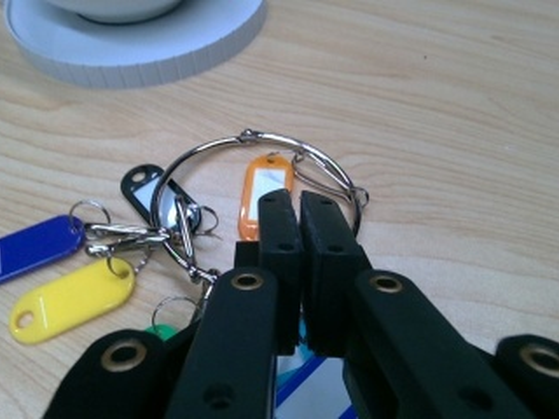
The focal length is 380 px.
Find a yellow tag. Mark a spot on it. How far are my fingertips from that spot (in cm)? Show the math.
Where the fingertips would meet: pixel (293, 231), depth ≈ 11.2 cm
Yellow tag: pixel (74, 299), depth ≈ 14.3 cm
Forward = object depth - fingertip depth = 14.3 - 11.2 = 3.1 cm
Right of the fingertips ≈ -8.0 cm
Down from the fingertips ≈ 2.8 cm
Straight-line distance = √(forward² + right² + down²) = √(3.1² + (-8.0)² + 2.8²) = 9.0 cm
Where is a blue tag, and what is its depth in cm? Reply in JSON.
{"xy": [39, 245], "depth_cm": 15.6}
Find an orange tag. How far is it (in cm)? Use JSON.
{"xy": [269, 173], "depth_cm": 17.5}
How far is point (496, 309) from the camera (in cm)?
14.3
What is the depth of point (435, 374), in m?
0.051
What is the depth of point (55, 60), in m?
0.209
